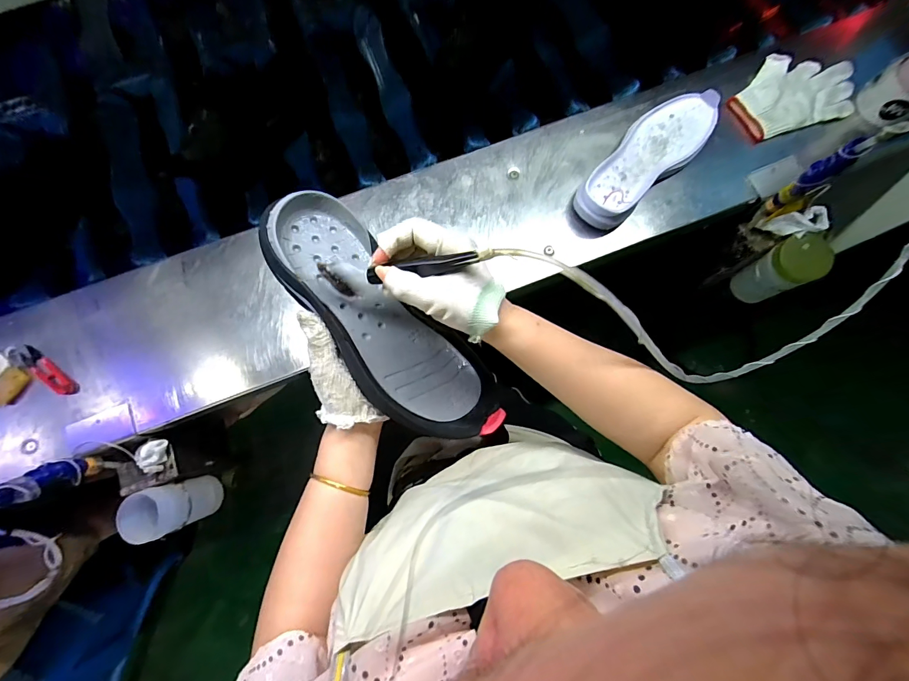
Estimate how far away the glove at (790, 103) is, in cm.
61.4
